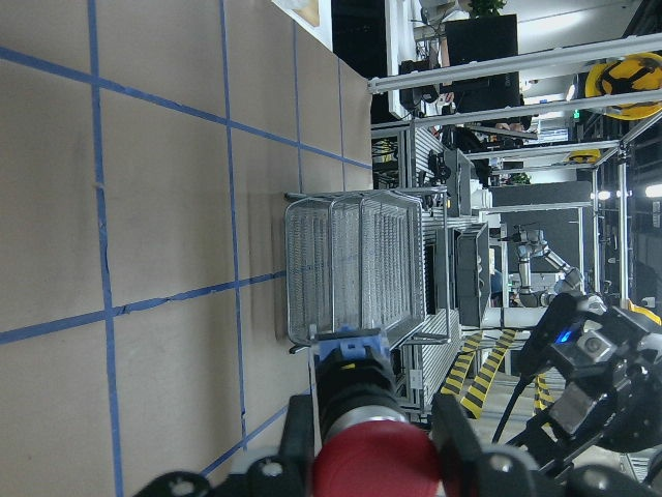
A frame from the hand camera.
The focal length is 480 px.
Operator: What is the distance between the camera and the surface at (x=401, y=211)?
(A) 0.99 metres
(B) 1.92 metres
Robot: A
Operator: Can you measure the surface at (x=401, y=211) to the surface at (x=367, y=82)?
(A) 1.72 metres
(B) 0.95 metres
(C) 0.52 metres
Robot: C
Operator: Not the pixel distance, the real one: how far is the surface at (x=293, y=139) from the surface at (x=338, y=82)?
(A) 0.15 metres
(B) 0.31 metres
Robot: B
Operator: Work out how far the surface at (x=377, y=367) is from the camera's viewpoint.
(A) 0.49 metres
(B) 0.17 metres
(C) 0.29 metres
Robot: B
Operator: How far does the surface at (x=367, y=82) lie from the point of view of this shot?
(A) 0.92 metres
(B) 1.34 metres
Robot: B
